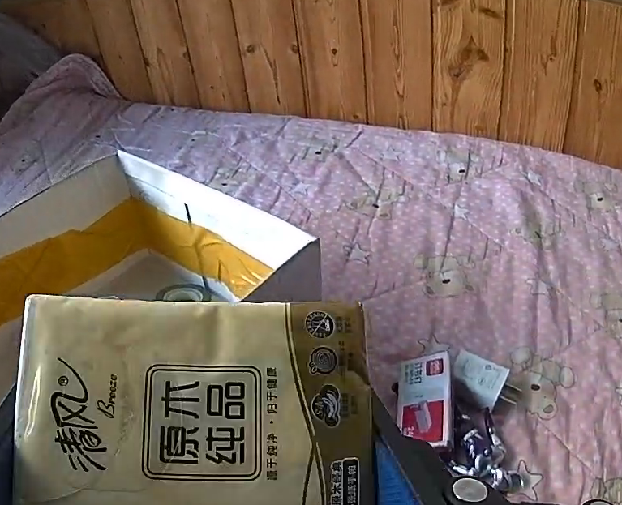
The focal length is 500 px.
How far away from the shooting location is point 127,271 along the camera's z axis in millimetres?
459

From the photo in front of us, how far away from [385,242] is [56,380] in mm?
413

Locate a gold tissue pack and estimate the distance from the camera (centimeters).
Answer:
(193, 415), 9.0 centimeters

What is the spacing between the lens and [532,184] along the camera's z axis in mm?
537

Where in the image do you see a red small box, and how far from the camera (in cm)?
[424, 399], 32.1 cm

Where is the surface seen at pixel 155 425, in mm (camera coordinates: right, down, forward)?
(-29, 33, 88)

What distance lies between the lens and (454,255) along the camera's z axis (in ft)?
1.51

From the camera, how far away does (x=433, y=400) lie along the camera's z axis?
317 millimetres

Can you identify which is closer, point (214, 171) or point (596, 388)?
point (596, 388)

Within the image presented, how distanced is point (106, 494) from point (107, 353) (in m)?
0.03

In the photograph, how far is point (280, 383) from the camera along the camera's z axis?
9.7 cm

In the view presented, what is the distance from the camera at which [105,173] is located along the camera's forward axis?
0.41 metres

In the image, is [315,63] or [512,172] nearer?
[512,172]

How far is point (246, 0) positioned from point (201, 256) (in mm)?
399

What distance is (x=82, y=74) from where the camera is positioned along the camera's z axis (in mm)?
753

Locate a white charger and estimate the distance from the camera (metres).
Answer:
[481,378], 0.336 metres

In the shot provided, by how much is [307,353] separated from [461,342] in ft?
1.02

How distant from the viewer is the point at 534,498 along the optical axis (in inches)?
11.01

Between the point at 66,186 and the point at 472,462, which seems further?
the point at 66,186

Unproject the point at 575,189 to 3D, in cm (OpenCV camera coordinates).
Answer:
(31.9, -7.3, 53.2)
